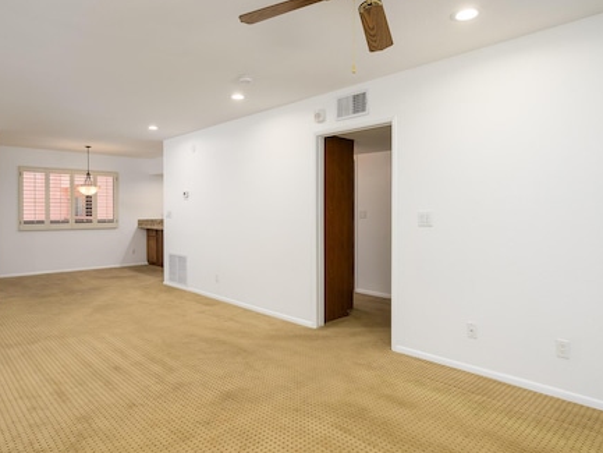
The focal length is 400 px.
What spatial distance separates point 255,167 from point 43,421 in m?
3.50

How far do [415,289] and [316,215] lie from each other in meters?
1.37

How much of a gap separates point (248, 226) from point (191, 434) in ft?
10.4

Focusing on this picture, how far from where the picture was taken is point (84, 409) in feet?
8.73

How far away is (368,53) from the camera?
3206 millimetres

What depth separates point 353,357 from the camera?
3.67 meters

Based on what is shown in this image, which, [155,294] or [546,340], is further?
[155,294]

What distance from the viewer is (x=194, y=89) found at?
4112 mm

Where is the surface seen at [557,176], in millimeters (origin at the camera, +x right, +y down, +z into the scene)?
(1782, -356, 2886)

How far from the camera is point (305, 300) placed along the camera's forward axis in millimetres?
4616

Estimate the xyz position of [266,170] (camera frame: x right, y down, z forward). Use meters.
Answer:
(-0.45, -0.71, 5.04)

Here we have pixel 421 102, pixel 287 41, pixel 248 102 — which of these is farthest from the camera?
pixel 248 102

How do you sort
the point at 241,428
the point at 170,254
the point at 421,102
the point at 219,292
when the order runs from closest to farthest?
the point at 241,428
the point at 421,102
the point at 219,292
the point at 170,254

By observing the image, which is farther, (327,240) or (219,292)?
(219,292)

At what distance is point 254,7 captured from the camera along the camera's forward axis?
2474 mm

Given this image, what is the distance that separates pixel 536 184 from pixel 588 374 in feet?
4.31

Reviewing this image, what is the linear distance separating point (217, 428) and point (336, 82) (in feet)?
10.4

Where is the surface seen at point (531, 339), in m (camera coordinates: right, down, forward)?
(1.66, 0.81, 3.05)

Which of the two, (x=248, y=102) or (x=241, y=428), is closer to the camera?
(x=241, y=428)

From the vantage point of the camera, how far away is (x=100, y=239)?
29.2 feet

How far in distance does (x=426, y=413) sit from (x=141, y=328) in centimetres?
314

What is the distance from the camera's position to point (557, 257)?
2.91 m

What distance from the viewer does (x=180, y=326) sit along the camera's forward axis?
4523 mm
